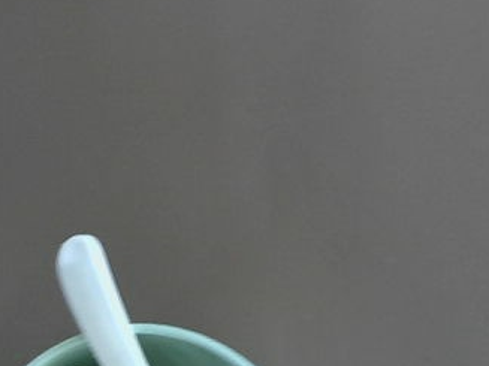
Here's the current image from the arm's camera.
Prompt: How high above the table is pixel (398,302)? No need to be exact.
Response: 0 inches

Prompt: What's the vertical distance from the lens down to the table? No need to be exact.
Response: 12 inches

